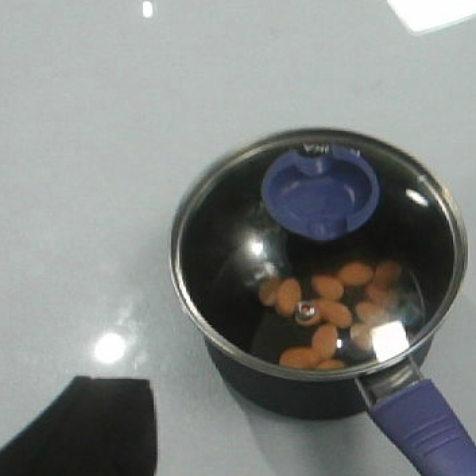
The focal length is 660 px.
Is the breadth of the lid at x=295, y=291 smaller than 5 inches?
no
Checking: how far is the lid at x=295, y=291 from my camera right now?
15.7 inches
